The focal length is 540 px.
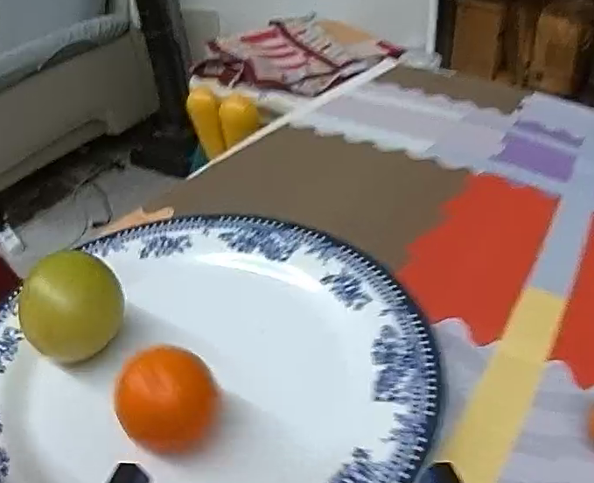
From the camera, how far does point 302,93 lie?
48.32 inches

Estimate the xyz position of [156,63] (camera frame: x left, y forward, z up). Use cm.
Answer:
(49.7, 183.7, 65.6)

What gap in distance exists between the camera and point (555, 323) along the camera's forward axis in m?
0.25

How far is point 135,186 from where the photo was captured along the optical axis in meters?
1.91

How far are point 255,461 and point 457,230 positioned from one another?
7.77 inches

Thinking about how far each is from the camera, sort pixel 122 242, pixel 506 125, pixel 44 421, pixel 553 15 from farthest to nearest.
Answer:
pixel 553 15, pixel 506 125, pixel 122 242, pixel 44 421

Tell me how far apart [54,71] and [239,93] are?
2.638 feet

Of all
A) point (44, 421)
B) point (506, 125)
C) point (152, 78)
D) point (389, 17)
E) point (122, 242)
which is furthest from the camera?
point (152, 78)

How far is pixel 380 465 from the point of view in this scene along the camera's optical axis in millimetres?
177

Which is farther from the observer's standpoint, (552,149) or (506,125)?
(506,125)

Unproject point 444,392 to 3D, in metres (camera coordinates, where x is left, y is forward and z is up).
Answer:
(-0.059, 0.201, -0.058)

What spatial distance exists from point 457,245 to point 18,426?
25.1 cm

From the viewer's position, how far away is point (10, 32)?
81.31 inches

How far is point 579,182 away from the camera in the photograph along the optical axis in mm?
385

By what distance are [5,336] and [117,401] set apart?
0.09m

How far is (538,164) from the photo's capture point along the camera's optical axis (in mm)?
406

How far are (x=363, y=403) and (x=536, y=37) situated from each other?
1.23 metres

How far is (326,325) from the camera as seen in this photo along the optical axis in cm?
24.7

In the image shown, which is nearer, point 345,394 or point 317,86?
point 345,394

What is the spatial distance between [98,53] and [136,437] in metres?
1.87

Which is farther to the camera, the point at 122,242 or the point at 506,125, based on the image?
the point at 506,125

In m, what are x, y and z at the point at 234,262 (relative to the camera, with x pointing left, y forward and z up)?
(0.033, 0.286, -0.011)

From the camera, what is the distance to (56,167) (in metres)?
2.08
